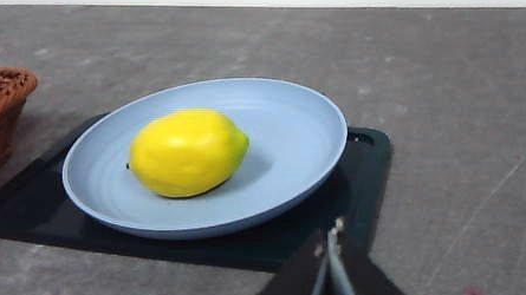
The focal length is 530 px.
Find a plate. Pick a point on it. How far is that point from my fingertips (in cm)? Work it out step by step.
Where the fingertips would meet: at (332, 268), depth ≈ 12.3 cm
Plate: at (297, 130), depth ≈ 42.3 cm
Ahead = object depth - fingertip depth = 42.3 - 12.3 = 30.0 cm
Right of the fingertips ≈ -2.6 cm
Down from the fingertips ≈ -3.8 cm
Distance = √(ahead² + right² + down²) = √(30.0² + (-2.6)² + (-3.8)²) = 30.4 cm
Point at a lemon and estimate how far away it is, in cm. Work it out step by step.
Location: (189, 149)
Opposite edges: (147, 185), (227, 116)
Span in pixels = √((227 - 147)² + (185 - 116)²) = 106 px
Actual span ≈ 6.9 cm
Distance = focal length × actual span / span in pixels = 530 × 6.9 / 106 = 34.5 cm
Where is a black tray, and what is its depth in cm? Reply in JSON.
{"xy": [31, 208], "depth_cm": 37.0}
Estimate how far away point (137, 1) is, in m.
0.82
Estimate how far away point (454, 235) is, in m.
0.33
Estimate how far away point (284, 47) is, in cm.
63.6
